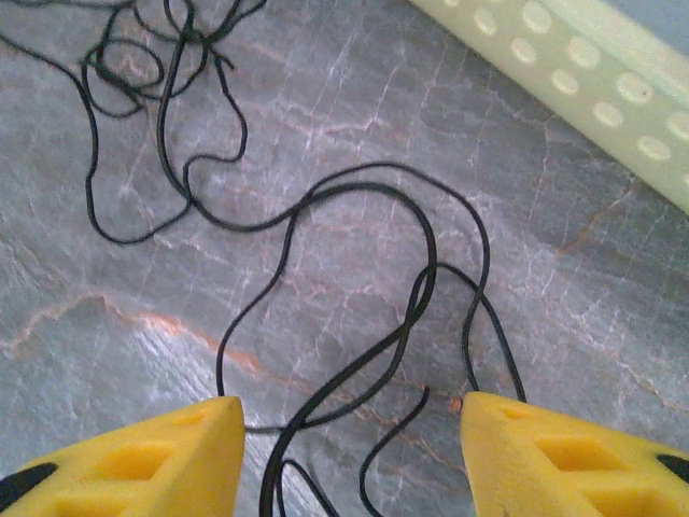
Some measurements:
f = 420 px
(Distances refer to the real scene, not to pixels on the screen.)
Euclidean the spot at pixel (332,331)–the spot at pixel (355,68) - 3.7 inches.
distance camera to the spot at pixel (261,417) - 5.7 inches.
the spot at pixel (60,313) ↔ the spot at pixel (261,417) distance - 3.6 inches.
